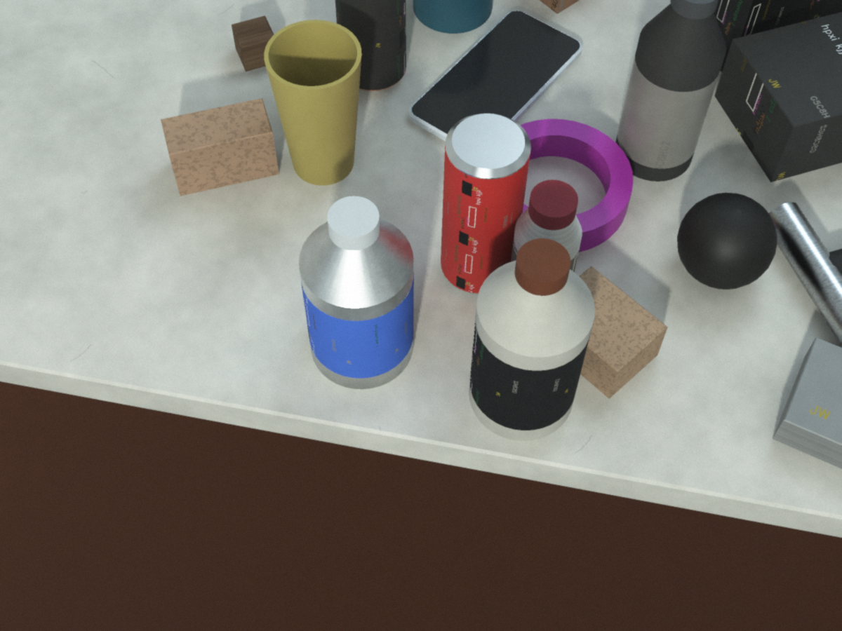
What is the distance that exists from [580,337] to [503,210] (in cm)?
11.0

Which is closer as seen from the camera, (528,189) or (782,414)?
(782,414)

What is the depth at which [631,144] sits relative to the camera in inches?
32.92

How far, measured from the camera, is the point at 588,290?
669 millimetres

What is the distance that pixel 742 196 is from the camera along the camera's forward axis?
2.523ft

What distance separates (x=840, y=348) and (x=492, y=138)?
0.884 feet

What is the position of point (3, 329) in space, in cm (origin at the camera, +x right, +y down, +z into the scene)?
(-28.7, 0.9, 78.0)

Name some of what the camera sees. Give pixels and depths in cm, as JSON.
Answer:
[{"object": "ball", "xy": [727, 240], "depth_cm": 75.1}, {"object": "bottle", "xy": [530, 343], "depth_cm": 64.4}]

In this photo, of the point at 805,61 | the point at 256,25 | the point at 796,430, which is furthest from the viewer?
the point at 256,25

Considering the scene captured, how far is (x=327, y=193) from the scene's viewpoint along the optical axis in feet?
2.78

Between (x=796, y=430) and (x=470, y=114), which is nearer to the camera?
(x=796, y=430)

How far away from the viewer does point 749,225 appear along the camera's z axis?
2.467ft

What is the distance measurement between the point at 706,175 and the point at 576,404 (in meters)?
0.23

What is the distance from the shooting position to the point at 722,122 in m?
0.89

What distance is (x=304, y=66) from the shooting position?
2.667ft

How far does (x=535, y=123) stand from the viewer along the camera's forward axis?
854 millimetres

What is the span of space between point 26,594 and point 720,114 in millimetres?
1216

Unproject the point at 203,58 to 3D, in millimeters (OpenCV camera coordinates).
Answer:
(-177, -208, 921)
